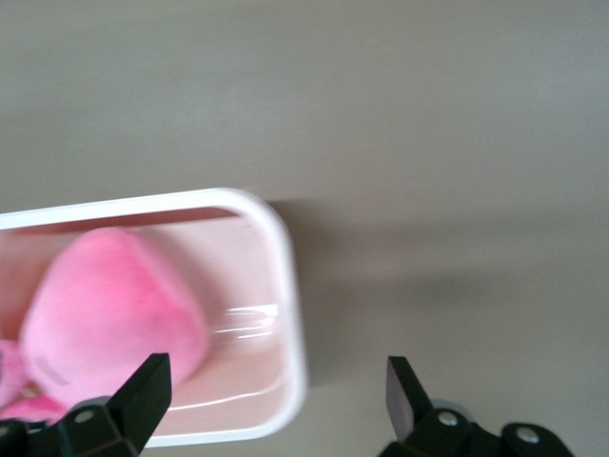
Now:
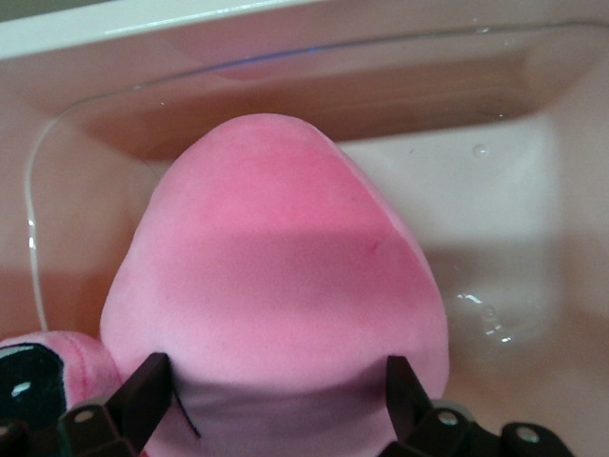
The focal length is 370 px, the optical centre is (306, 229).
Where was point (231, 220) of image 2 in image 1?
[75, 289]
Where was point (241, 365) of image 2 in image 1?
[76, 350]
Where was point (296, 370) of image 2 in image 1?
[99, 351]
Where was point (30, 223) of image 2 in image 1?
out of view
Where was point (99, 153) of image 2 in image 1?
[25, 238]
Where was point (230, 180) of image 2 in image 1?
[77, 270]
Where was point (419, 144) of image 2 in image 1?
[212, 225]
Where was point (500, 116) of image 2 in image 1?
hidden
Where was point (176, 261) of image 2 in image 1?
[51, 307]
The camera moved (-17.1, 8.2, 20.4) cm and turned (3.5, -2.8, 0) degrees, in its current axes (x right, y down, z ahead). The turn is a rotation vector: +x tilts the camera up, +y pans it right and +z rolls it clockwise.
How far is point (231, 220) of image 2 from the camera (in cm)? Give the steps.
Same point in image 1: (75, 289)
Lens distortion: small
Corrected for the turn = (75, 289) rotated by (-3.5, 2.8, 0) degrees = (97, 310)
Shift in x = 97 − 231 = -134 px
Pixels from centre = 97 − 306 = -209 px
Depth = (focal length × move right − pixels from centre × move ahead) / shift = (370 × (-17.1) − (-209) × 20.4) / (-134) = (-6327 − (-4263.6)) / (-134) = -2063.4 / (-134) = 15.4 cm
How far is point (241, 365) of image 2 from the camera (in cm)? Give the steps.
Same point in image 1: (76, 350)
Lens distortion: small
Corrected for the turn = (76, 350) rotated by (-3.5, 2.8, 0) degrees = (96, 372)
Shift in x = 96 − 241 = -145 px
Pixels from centre = 96 − 306 = -210 px
Depth = (focal length × move right − pixels from centre × move ahead) / shift = (370 × (-17.1) − (-210) × 20.4) / (-145) = (-6327 − (-4284)) / (-145) = -2043 / (-145) = 14.1 cm
